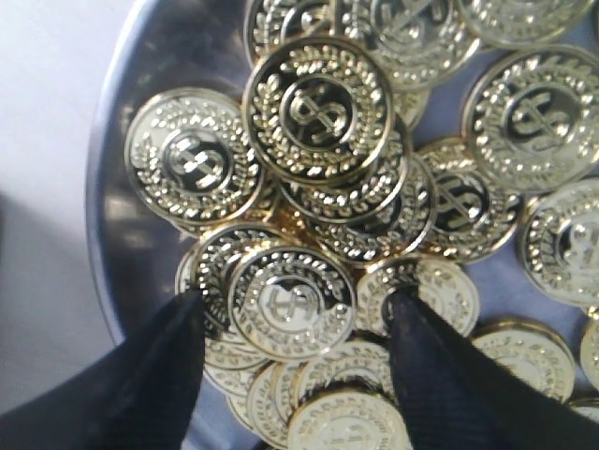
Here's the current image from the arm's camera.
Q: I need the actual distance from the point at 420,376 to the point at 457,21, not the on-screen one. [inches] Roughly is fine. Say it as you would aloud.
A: three inches
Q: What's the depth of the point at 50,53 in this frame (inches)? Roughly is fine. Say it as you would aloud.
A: five inches
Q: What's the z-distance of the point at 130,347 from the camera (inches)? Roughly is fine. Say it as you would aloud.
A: three inches
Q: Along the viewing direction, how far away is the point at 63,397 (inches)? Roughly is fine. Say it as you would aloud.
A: three inches
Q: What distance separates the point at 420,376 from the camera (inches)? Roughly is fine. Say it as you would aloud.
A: four inches
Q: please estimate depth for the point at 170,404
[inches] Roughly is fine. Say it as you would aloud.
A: four inches
